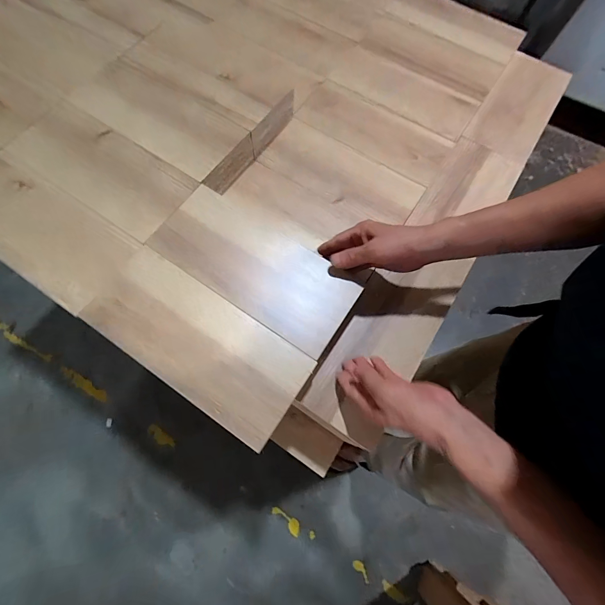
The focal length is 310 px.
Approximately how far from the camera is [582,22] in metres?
1.462

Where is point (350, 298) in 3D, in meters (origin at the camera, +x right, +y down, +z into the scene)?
(0.065, -0.006, 0.435)

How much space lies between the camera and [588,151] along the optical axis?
6.423ft

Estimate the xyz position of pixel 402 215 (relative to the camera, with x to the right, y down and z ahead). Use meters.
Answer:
(0.181, -0.158, 0.578)

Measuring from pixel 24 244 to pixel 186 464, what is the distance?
999 millimetres

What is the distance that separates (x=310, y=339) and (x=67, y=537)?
1266mm

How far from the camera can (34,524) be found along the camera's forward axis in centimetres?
101.7

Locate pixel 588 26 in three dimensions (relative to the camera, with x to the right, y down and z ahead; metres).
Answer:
(1.269, -1.225, 1.458)

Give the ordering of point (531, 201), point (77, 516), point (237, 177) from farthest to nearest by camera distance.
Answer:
point (77, 516), point (237, 177), point (531, 201)

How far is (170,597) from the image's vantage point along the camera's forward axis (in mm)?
1010

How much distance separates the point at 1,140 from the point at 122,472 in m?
1.115

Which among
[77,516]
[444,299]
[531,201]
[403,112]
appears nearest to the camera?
[531,201]

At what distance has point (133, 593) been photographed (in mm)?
1003

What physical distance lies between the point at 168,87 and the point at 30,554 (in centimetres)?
146.0

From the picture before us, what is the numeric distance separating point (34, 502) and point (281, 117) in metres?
1.437

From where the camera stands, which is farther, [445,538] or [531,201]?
[445,538]

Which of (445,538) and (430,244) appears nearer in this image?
(430,244)

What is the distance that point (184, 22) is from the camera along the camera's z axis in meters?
0.727

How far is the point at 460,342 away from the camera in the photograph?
4.785 feet

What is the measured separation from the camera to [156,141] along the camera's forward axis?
0.510 meters

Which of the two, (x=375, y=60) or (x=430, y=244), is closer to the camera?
(x=430, y=244)

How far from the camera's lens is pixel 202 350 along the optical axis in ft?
1.319

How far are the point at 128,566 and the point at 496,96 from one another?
171.4 centimetres
